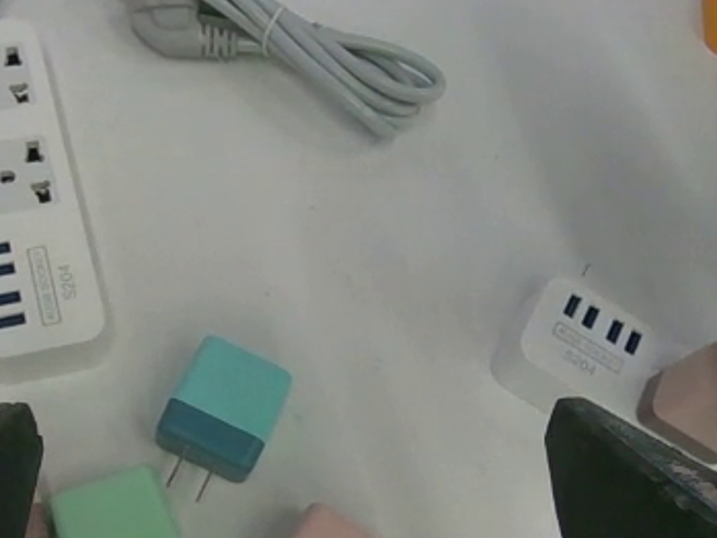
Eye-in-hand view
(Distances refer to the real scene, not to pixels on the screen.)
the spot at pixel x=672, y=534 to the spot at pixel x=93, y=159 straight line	351 millimeters
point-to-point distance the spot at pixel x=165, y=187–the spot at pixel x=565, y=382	198 millimeters
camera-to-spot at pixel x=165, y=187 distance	407 millimeters
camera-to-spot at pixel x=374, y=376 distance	392 millimeters
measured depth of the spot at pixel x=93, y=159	404 millimeters
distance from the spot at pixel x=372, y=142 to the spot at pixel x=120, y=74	128 millimeters
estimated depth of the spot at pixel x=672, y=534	100 millimeters
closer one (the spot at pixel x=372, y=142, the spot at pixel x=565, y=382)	the spot at pixel x=565, y=382
